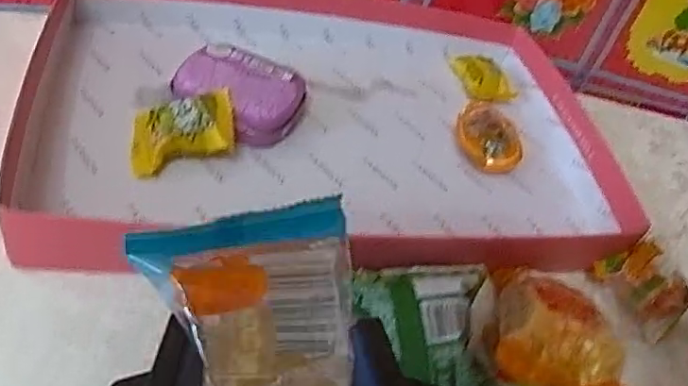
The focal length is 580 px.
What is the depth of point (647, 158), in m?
0.328
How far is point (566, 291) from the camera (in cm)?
18.2
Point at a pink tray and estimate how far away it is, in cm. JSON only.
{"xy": [375, 141], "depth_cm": 27.7}
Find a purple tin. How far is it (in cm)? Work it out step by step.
Pixel: (265, 90)
Opposite edges: (192, 54), (294, 125)
Size in the image = √((294 - 192)² + (125 - 54)²) = 124 px
Actual size ≈ 5.9 cm
Distance = focal length · actual size / size in the image = 580 · 5.9 / 124 = 27.6 cm
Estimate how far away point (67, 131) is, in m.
0.243
